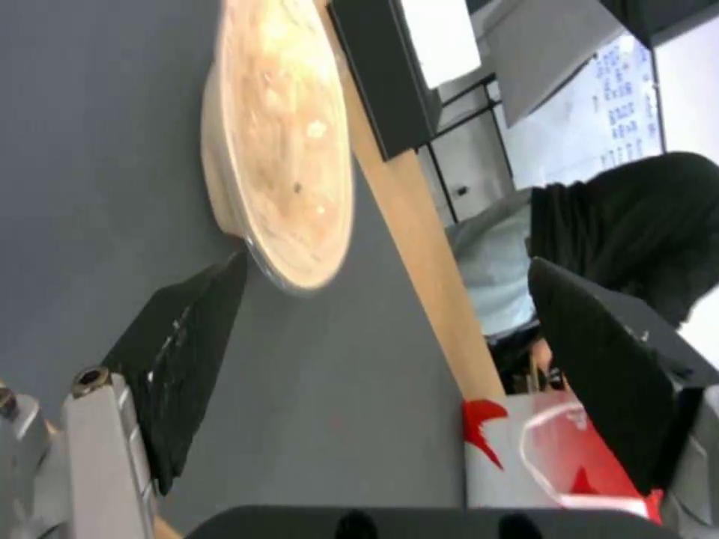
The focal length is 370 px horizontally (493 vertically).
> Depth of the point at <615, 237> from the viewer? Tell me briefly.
Looks like 1.16 m.
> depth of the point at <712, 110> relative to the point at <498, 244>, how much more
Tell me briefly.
0.93 m behind.
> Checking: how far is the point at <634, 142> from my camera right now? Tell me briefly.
Around 2.47 m.
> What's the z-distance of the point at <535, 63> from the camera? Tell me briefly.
1.63 m or so.
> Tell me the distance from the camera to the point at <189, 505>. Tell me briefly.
About 0.22 m from the camera.
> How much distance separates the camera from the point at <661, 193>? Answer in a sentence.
The camera is 1.10 m from the point at <661, 193>.
